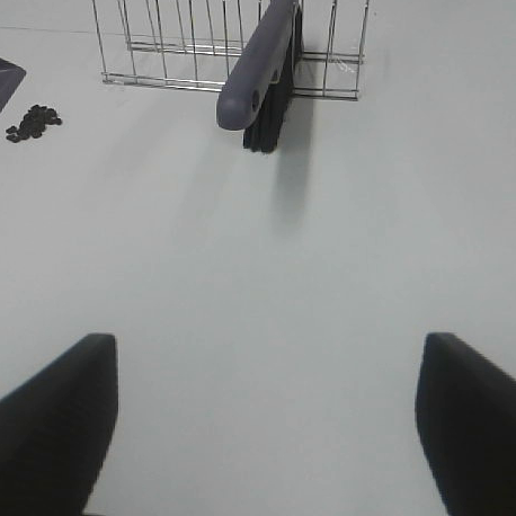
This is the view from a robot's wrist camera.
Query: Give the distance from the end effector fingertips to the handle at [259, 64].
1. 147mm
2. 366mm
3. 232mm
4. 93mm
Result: 2. 366mm
